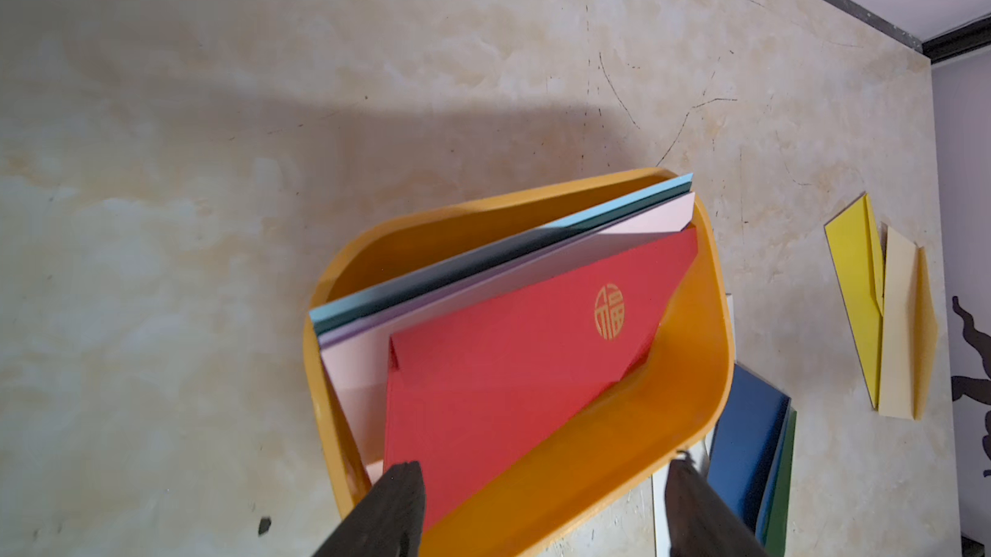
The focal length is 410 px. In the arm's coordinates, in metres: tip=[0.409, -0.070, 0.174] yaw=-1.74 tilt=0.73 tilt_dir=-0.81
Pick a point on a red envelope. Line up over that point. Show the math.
Red envelope: at (496, 372)
Spot straight below the gripper: (436, 401)
Error right in the image ≈ 0.027 m
Error up in the image ≈ 0.009 m
Image right, in the arm's axes = (cos(yaw), sin(yaw)) = (cos(-1.74), sin(-1.74)) = (-0.168, -0.986)
Image up, in the arm's axes = (-sin(yaw), cos(yaw)) = (0.986, -0.168)
Move = error right × image right + error up × image up = 0.027 × (-0.168, -0.986) + 0.009 × (0.986, -0.168) = (0.004, -0.028) m
New position = tip + move = (0.409, -0.070) + (0.004, -0.028) = (0.413, -0.098) m
Length of the move = √(0.004² + (-0.028)²) = 0.028 m
Lined up before moving (within 0.02 m)? 0.028 ≥ 0.02, so no
